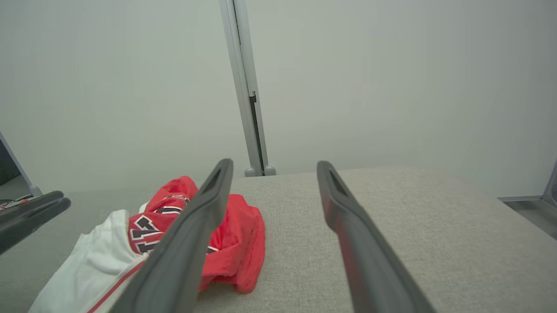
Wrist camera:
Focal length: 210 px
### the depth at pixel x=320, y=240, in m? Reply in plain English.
Pixel x=320, y=240 appears at a camera distance of 0.263 meters.

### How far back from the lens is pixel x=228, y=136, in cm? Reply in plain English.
In camera coordinates, pixel x=228, y=136 has a depth of 70.5 centimeters.

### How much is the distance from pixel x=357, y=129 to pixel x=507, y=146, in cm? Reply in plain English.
Pixel x=357, y=129 and pixel x=507, y=146 sit about 48.3 centimeters from each other.

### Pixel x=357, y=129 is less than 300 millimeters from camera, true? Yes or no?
no

